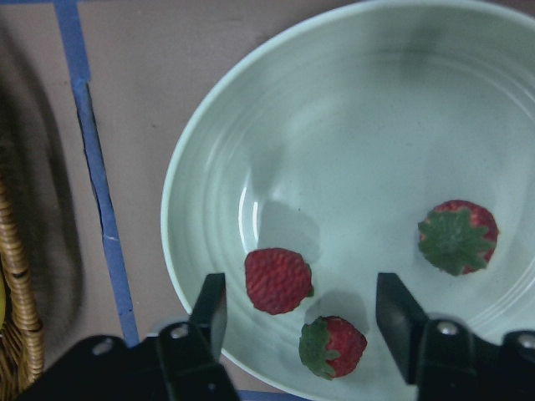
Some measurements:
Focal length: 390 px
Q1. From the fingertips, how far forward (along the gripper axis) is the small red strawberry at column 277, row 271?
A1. 2 centimeters.

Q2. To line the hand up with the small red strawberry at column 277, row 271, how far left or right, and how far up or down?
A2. 1 centimeter to the left; 0 centimeters up.

